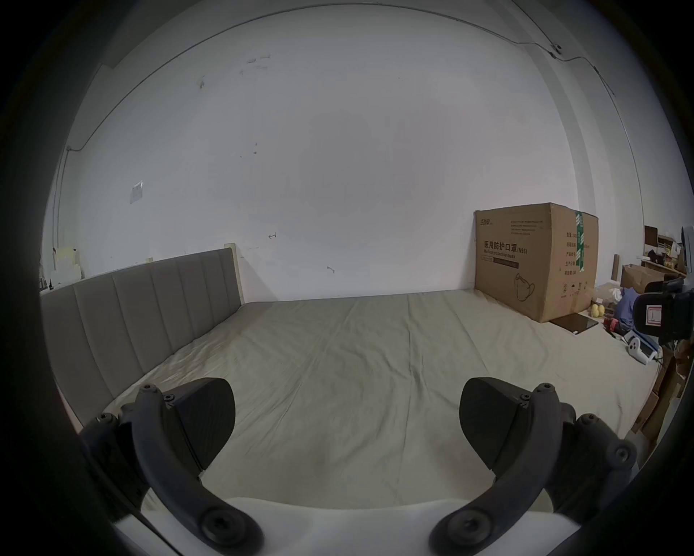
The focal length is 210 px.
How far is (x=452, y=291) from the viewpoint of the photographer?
1125 mm

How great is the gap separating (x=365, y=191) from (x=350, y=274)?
47.6 cm

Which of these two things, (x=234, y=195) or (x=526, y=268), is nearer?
(x=526, y=268)

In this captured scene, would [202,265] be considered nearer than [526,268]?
No

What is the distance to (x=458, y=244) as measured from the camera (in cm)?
111.7

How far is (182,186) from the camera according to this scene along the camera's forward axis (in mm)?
1063

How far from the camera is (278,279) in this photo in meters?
1.187

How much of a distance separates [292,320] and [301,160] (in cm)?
87.8

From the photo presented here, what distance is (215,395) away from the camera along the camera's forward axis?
0.067m

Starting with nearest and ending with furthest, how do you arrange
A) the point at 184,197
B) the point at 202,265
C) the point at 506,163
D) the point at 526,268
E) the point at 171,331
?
the point at 171,331
the point at 526,268
the point at 202,265
the point at 506,163
the point at 184,197

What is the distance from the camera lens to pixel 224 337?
717mm

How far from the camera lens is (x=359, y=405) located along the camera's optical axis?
38.9 centimetres

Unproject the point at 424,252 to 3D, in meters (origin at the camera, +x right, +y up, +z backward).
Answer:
(0.446, 0.151, -1.133)

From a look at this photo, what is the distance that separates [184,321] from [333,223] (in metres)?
0.889

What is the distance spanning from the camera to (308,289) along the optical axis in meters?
1.194

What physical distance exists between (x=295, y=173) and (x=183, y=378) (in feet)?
3.639

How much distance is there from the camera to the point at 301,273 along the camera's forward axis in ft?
3.863

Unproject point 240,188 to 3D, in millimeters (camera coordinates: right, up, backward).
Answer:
(-655, 553, -1072)

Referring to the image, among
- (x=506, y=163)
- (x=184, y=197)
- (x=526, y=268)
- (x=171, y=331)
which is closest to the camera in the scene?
(x=171, y=331)

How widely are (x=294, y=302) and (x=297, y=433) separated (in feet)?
2.872

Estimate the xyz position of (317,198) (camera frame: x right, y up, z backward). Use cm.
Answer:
(-16.7, 44.7, -108.5)

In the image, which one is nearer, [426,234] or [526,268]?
[526,268]

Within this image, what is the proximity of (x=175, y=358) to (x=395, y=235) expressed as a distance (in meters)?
1.186
